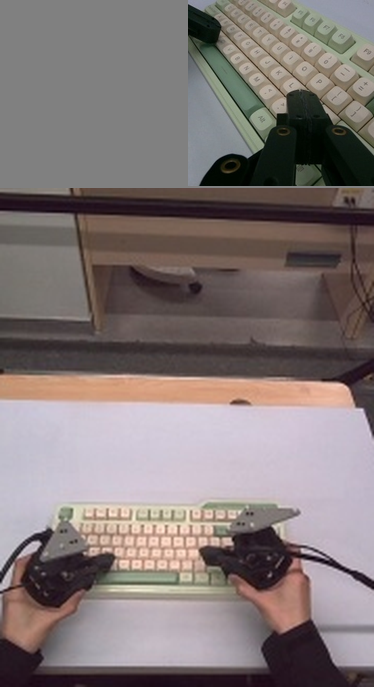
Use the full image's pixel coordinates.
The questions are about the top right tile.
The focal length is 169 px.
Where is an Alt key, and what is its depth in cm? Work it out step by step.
Location: (261, 118)
Edge pixels: (255, 128), (271, 115)
Size in pixels = √((271 − 255)² + (128 − 115)²) = 21 px
Physical size ≈ 1.6 cm
Depth = focal length × physical size / size in pixels = 169 × 1.6 / 21 = 12.9 cm
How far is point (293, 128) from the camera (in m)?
0.070
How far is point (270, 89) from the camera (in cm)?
14.7
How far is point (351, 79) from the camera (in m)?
0.133
